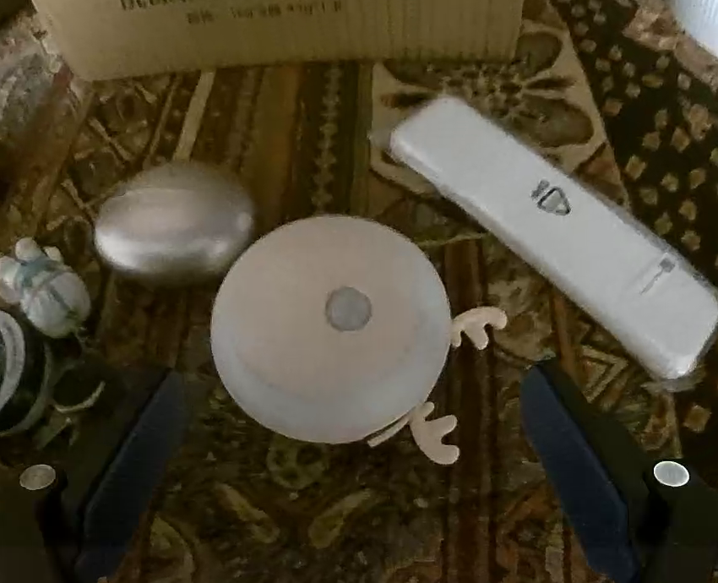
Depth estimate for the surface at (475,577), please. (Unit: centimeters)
13.1 cm
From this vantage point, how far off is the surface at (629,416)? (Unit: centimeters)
14.7 cm
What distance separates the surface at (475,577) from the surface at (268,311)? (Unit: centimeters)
9.8 cm
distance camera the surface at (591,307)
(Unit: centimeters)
15.8 cm
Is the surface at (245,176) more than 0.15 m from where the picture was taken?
yes
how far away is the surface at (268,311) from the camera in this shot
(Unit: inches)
5.8 in
